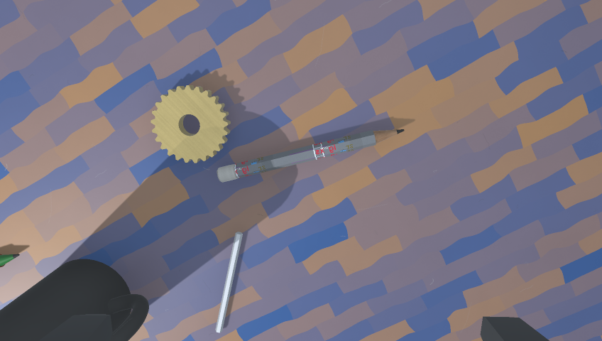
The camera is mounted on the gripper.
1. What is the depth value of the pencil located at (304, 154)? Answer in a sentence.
Looking through the camera, the pencil located at (304, 154) is about 10.2 inches away.
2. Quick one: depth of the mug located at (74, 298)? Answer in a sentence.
Seen from the camera, the mug located at (74, 298) lies at a depth of 9.9 inches.
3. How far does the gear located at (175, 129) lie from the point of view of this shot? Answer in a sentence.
The distance from the camera to the gear located at (175, 129) comes out to 10.2 inches.
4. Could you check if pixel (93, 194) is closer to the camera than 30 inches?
Yes
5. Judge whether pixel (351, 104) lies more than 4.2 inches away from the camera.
Yes
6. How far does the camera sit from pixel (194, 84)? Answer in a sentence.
From where the picture was taken, pixel (194, 84) is about 10.2 inches away.
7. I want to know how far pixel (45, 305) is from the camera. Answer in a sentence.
The distance between the lens and pixel (45, 305) is 9.3 inches.
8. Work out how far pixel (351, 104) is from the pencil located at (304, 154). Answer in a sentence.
In the real scene, pixel (351, 104) and the pencil located at (304, 154) are separated by 1.8 inches, point to point.
